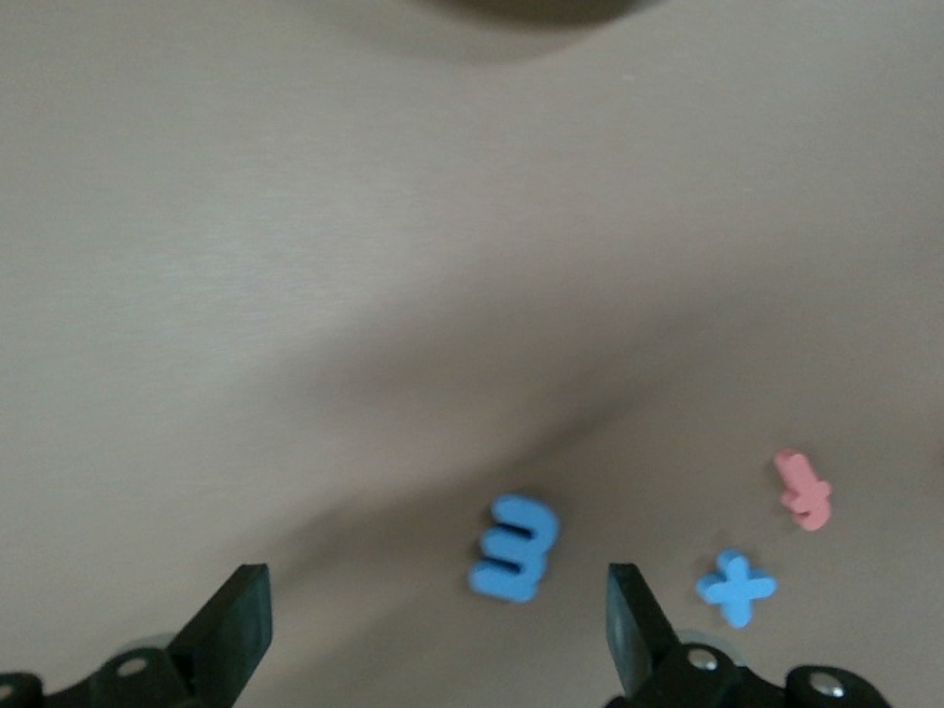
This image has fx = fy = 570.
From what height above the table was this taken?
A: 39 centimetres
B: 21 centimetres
B
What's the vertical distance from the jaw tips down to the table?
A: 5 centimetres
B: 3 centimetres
A
